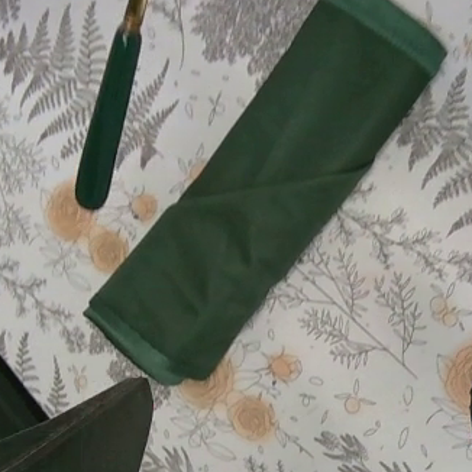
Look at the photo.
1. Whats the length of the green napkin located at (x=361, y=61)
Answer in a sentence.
It's about 244 mm long.
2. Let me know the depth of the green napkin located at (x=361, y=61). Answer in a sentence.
The green napkin located at (x=361, y=61) sits about 308 mm away.
